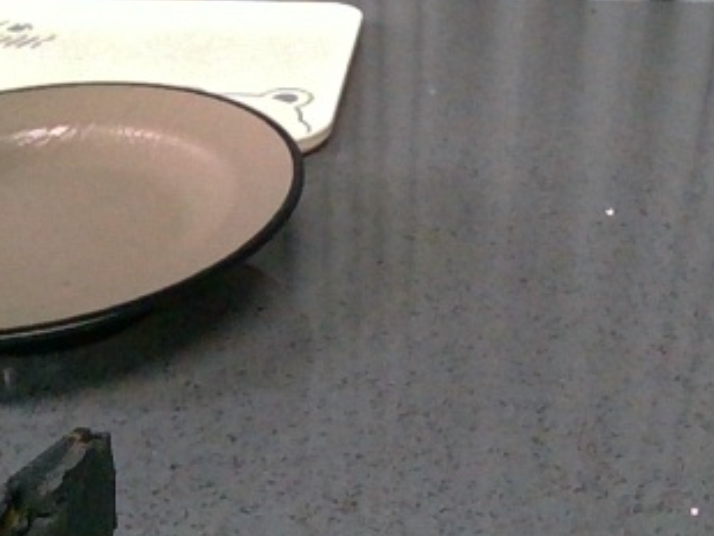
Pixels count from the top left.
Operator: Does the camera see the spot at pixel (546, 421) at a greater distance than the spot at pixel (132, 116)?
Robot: Nope.
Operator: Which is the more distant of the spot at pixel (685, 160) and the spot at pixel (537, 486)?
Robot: The spot at pixel (685, 160).
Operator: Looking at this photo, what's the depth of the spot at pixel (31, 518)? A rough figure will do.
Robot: Roughly 3 inches.
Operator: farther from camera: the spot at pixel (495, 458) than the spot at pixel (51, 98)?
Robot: Nope.
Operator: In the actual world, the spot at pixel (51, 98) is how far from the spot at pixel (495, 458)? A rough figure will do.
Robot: Roughly 12 inches.
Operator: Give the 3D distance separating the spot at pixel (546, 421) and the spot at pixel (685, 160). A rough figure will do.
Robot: Roughly 10 inches.
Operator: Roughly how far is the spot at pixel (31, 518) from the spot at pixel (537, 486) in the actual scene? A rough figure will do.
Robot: Roughly 9 inches.
